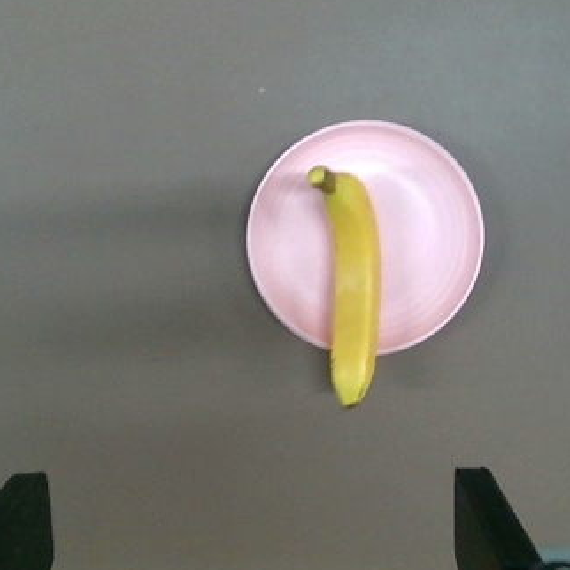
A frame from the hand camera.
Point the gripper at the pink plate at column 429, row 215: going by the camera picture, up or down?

up

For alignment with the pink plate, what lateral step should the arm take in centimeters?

12.5 centimetres to the right

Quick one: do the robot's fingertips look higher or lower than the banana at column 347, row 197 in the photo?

lower

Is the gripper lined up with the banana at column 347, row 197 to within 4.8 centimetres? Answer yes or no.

no

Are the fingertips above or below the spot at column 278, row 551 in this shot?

above

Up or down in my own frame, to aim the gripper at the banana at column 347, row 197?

up

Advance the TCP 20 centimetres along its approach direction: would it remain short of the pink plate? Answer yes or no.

yes

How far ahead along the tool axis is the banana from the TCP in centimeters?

37.3 centimetres

